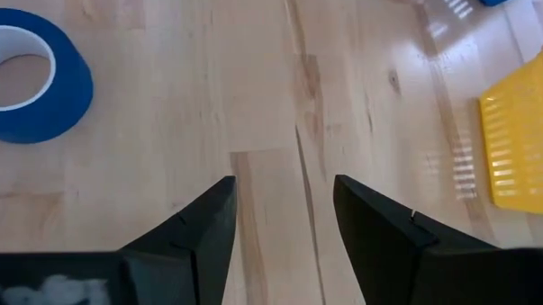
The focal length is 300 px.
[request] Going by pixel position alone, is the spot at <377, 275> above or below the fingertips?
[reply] The spot at <377, 275> appears below the fingertips in the picture.
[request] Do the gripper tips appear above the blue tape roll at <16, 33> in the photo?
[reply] No.
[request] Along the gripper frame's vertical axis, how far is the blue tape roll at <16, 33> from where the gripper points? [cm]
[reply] Go 5.6 centimetres up.
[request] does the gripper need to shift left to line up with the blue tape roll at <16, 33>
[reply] Yes.
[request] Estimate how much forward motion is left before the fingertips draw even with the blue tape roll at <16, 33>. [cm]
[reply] The blue tape roll at <16, 33>: 5.0 centimetres.
